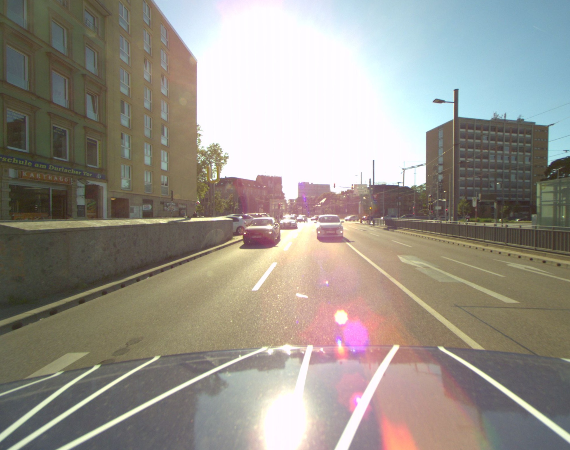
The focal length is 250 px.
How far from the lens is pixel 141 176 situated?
25189 millimetres

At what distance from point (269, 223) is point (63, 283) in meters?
10.6

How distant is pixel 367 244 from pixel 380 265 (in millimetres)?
6233

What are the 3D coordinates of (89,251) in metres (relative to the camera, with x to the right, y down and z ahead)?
(-4.17, 0.56, 5.99)

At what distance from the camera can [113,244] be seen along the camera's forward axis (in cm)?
670

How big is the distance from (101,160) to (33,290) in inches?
766

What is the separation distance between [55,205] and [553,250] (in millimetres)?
29934

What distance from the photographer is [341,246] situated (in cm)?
1308

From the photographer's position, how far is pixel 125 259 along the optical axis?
23.3ft

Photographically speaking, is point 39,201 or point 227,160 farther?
point 227,160

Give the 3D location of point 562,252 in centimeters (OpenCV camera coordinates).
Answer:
(936, 94, 766)

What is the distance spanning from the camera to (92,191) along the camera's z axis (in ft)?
62.2

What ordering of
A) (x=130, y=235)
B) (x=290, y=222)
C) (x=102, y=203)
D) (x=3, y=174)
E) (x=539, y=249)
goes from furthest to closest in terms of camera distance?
1. (x=290, y=222)
2. (x=102, y=203)
3. (x=3, y=174)
4. (x=539, y=249)
5. (x=130, y=235)

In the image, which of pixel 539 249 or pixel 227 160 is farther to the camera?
pixel 227 160

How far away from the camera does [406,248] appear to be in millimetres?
12761

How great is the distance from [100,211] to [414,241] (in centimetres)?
2308

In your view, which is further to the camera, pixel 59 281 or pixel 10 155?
pixel 10 155

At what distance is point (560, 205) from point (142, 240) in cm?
2757

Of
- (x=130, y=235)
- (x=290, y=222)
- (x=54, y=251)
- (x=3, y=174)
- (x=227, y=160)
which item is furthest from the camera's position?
(x=227, y=160)

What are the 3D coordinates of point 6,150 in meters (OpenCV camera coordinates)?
(-14.38, -3.93, 14.80)

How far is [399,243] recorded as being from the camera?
14619 millimetres

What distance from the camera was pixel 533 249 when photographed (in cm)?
876

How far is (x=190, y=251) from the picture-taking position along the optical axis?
10.6 m
